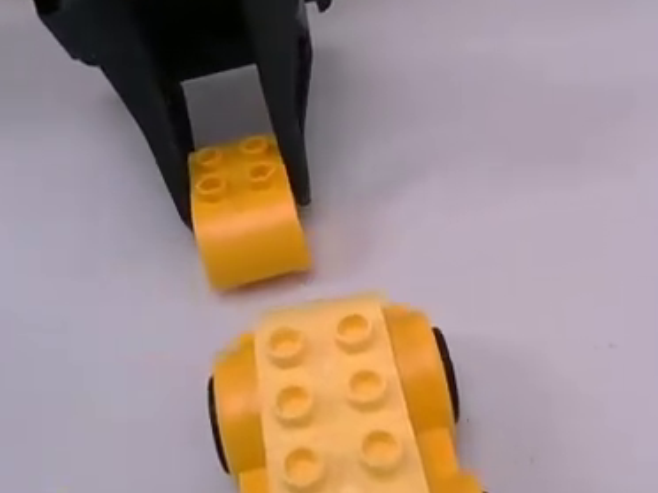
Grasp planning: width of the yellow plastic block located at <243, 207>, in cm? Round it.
3 centimetres
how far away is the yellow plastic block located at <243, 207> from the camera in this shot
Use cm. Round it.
21 centimetres
